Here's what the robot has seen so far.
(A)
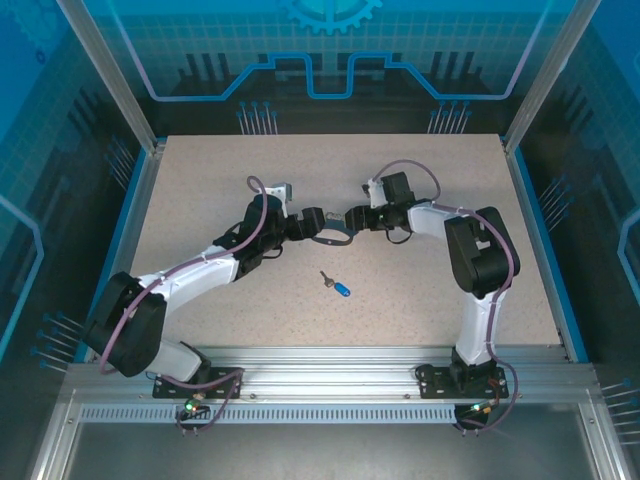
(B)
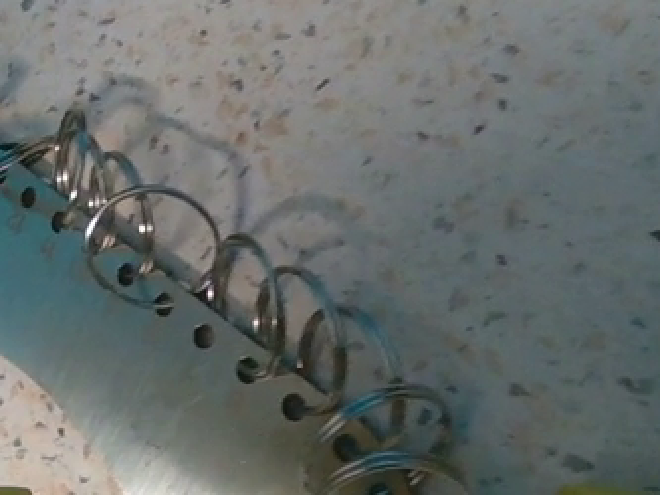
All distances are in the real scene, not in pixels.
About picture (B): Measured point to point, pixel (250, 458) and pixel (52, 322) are 0.050 m apart.
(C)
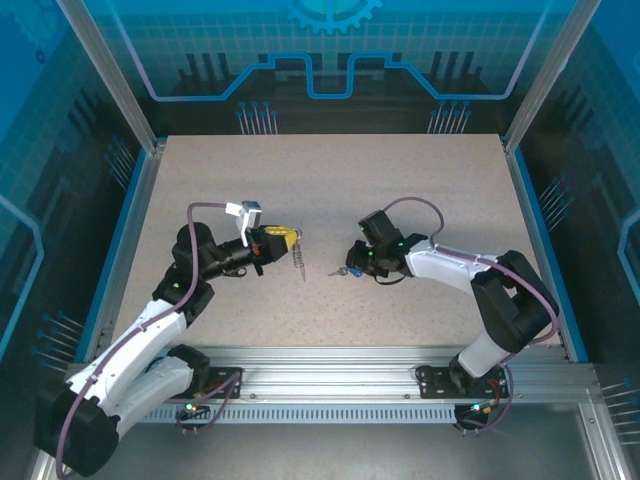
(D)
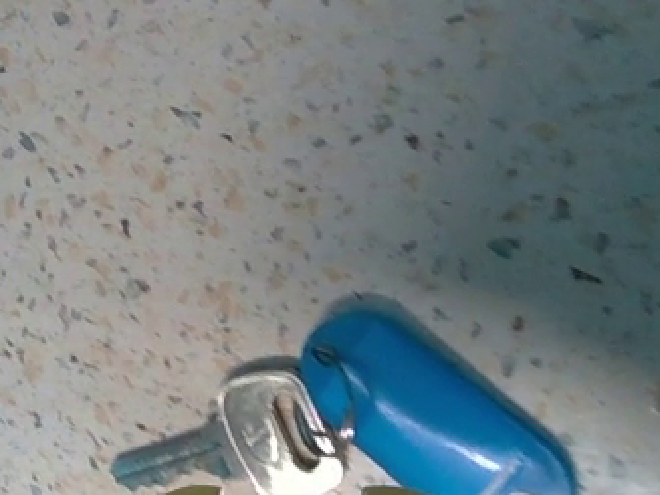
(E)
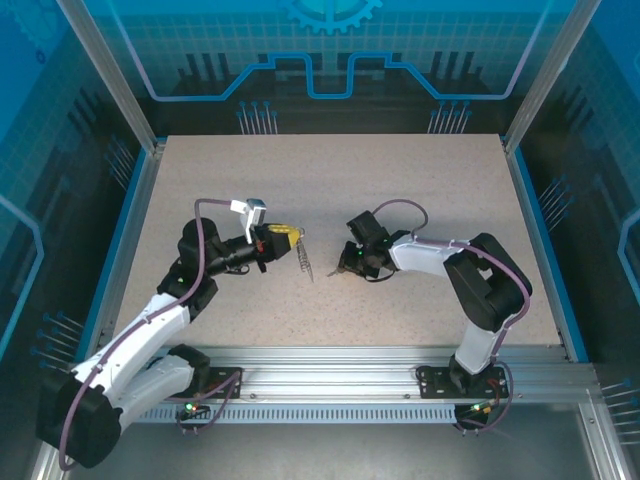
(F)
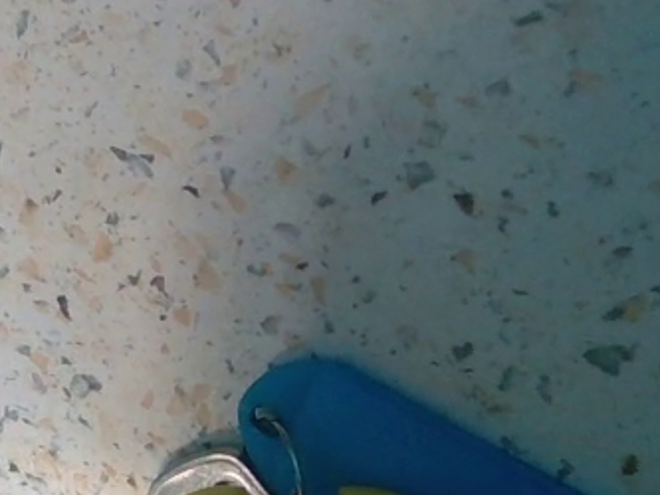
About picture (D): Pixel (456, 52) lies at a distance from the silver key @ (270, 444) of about 0.075 m.
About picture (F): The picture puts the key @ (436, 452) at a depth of 0.087 m.
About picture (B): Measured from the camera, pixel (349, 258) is 0.122 m away.
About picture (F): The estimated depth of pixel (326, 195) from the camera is 0.087 m.
